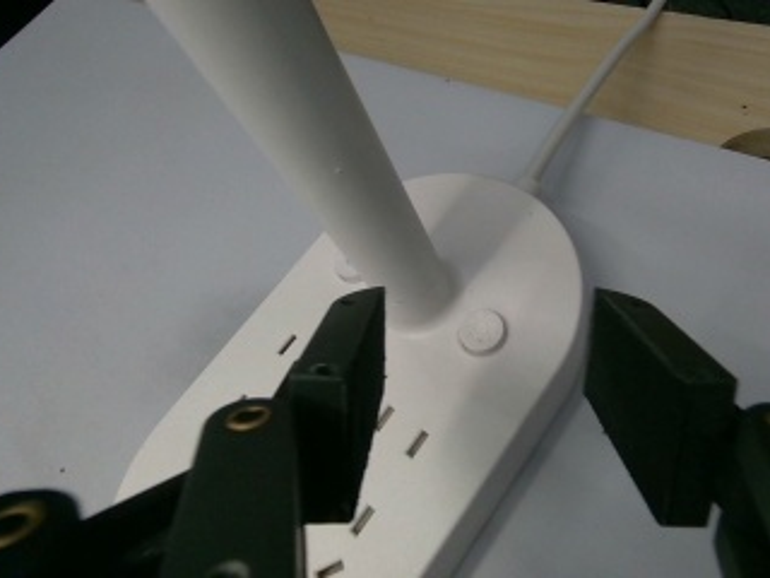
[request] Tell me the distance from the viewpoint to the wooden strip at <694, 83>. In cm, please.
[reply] Roughly 23.8 centimetres
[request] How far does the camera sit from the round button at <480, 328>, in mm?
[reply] Roughly 150 millimetres
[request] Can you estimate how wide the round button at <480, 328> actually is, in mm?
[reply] Roughly 12 millimetres
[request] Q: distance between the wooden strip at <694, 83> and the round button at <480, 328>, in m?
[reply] Roughly 0.174 metres
